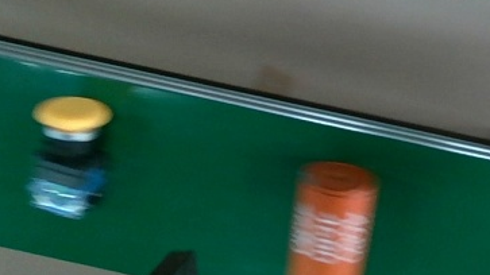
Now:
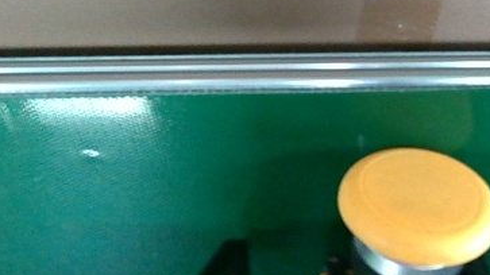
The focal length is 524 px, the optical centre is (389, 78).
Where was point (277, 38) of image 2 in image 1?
[215, 78]
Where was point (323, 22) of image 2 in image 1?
[237, 75]
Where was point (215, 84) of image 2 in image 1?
[173, 90]
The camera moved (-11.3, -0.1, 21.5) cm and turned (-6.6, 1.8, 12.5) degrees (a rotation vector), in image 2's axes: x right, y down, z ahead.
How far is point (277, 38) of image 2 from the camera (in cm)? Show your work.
Match in image 1: (215, 78)
Lens distortion: small
Without the rotation = (215, 78) rotated by (6.6, -1.8, -12.5) degrees = (194, 58)
Shift in x = 194 - 277 = -83 px
Pixels from centre = 194 - 389 = -195 px
Depth = (focal length * move right - pixels from centre * move ahead) / shift = (524 * (-11.3) - (-195) * 21.5) / (-83) = (-5921.2 - (-4192.5)) / (-83) = -1728.7 / (-83) = 20.8 cm
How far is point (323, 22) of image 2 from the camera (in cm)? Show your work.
Match in image 1: (237, 75)
Lens distortion: small
Without the rotation = (237, 75) rotated by (6.6, -1.8, -12.5) degrees = (215, 50)
Shift in x = 215 - 323 = -108 px
Pixels from centre = 215 - 389 = -174 px
Depth = (focal length * move right - pixels from centre * move ahead) / shift = (524 * (-11.3) - (-174) * 21.5) / (-108) = (-5921.2 - (-3741)) / (-108) = -2180.2 / (-108) = 20.2 cm
